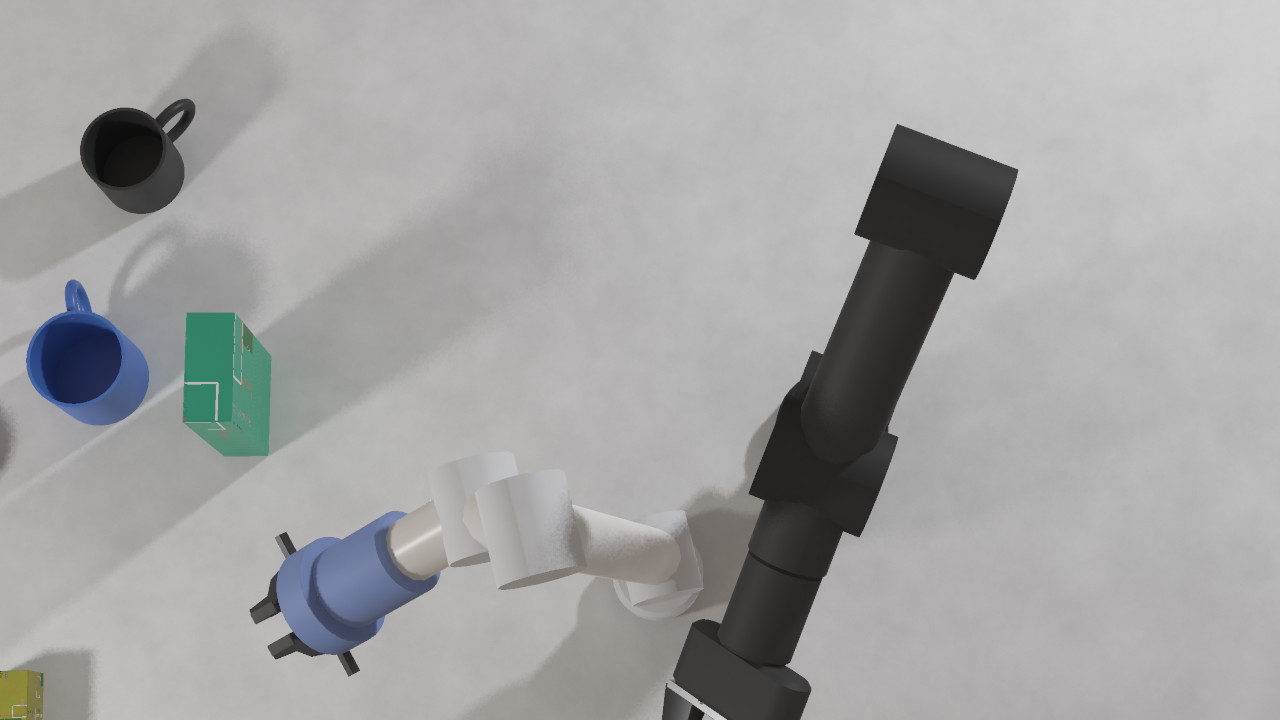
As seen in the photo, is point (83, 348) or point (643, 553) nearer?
point (643, 553)

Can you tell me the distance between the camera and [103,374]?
191.2cm

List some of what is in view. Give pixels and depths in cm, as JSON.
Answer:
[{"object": "box", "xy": [226, 384], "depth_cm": 173.5}]

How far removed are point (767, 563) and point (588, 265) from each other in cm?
54.5

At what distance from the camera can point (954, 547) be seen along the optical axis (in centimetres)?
188.4

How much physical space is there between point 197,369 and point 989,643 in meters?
0.70

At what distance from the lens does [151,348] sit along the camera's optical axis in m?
1.92

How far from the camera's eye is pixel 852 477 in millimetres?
1423

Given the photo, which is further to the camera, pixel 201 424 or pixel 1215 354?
pixel 1215 354

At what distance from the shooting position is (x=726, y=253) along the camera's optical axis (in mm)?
1937

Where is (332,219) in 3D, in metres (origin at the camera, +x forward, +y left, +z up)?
(1.944, 0.274, 0.125)

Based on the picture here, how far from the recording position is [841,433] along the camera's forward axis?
1412mm

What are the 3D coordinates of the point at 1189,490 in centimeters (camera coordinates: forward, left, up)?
(189.3, -47.7, -11.3)

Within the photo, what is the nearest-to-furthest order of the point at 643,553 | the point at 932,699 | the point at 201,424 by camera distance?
the point at 643,553 < the point at 201,424 < the point at 932,699

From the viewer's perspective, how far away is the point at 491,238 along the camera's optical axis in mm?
1940

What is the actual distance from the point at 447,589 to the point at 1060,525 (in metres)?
0.53

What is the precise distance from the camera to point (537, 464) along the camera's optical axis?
189.9cm

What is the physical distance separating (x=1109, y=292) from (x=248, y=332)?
29.52 inches
